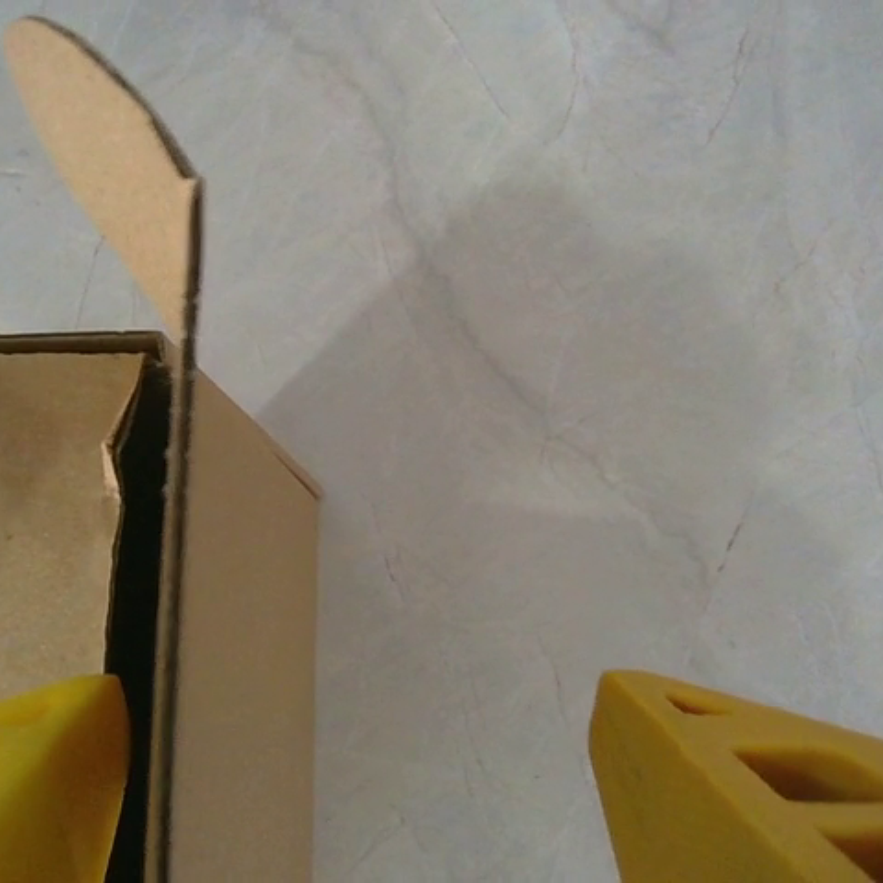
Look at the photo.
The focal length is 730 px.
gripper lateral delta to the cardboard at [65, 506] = Left by 0.04 m.
